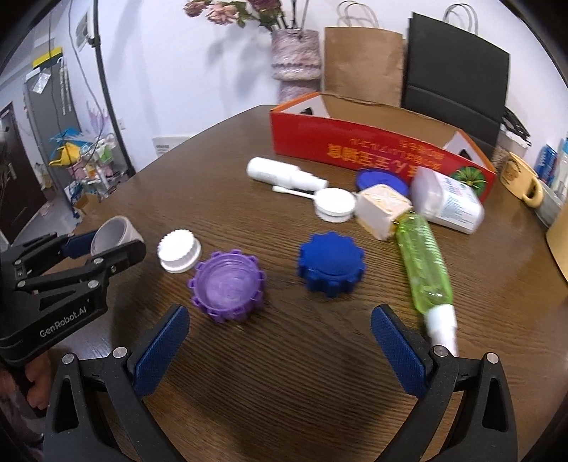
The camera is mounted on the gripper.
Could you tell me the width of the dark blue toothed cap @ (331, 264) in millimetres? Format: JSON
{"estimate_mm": 51}
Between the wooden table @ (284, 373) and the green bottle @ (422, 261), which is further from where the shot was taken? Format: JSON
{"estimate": "green bottle"}
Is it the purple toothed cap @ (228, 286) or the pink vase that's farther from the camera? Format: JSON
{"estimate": "pink vase"}
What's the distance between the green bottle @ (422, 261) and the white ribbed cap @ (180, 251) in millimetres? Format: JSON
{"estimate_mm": 196}
